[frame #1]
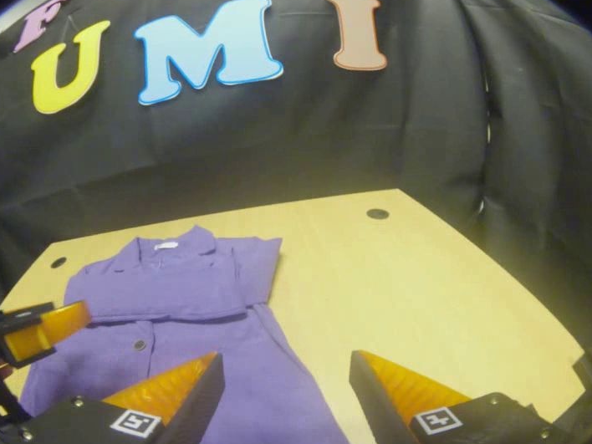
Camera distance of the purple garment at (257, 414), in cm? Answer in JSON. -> {"estimate_cm": 20}
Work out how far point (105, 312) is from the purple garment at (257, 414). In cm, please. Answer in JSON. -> {"estimate_cm": 27}
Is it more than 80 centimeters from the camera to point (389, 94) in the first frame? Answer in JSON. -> {"estimate": false}
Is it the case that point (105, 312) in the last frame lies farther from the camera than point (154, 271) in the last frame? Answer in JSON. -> {"estimate": false}
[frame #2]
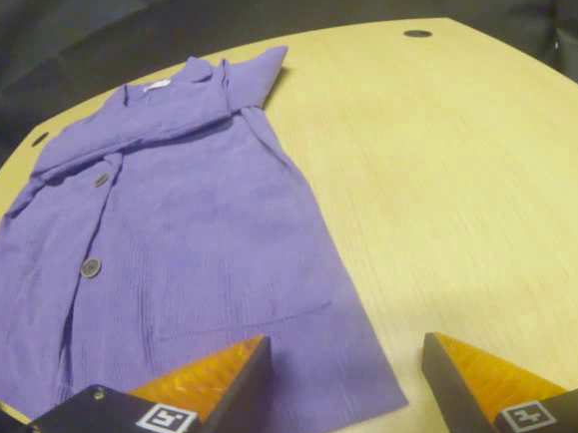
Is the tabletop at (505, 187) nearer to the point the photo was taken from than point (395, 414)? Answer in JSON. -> {"estimate": false}
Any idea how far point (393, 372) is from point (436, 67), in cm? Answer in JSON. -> {"estimate_cm": 41}
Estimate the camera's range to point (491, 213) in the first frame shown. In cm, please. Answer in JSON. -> {"estimate_cm": 63}
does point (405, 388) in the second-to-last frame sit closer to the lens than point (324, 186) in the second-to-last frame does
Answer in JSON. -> {"estimate": true}
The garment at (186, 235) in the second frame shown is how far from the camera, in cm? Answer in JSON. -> {"estimate_cm": 22}
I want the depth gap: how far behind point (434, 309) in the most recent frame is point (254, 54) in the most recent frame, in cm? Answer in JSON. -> {"estimate_cm": 38}
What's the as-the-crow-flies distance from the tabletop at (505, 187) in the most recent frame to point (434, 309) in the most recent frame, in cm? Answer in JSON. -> {"estimate_cm": 12}
